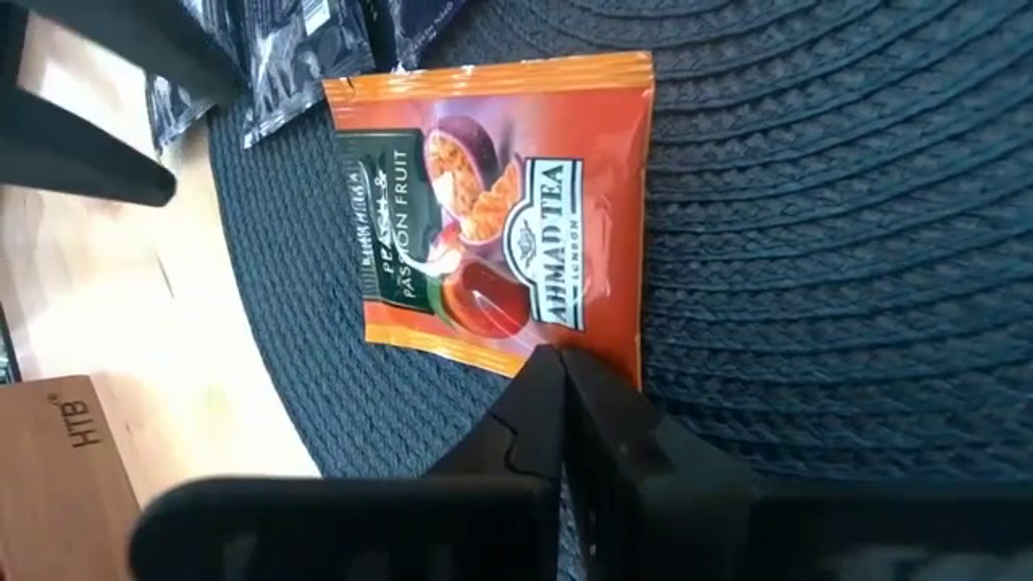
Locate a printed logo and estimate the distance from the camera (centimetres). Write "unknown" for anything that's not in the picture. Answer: column 552, row 242, 10 cm
